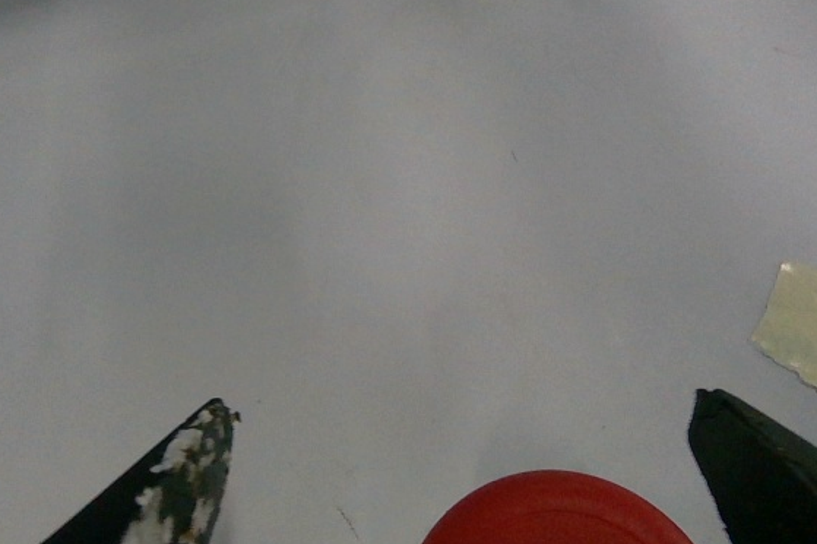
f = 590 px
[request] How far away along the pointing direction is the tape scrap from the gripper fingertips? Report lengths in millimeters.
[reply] Roughly 51 millimetres.
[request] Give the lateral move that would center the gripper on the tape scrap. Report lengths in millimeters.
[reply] 94 millimetres to the right.
